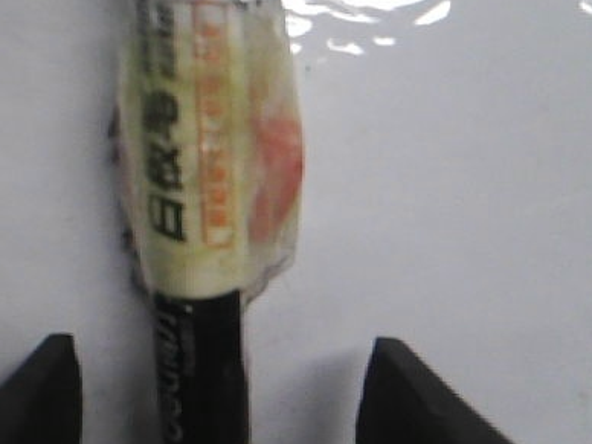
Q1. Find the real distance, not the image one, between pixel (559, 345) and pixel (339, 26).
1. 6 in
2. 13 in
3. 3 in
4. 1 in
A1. 3.

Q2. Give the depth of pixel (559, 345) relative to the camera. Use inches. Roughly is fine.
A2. 6 in

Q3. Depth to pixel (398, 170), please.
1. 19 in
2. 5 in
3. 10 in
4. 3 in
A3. 2.

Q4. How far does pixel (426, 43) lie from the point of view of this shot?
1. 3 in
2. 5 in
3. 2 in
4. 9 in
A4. 2.

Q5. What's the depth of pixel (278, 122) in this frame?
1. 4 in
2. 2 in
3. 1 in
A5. 1.

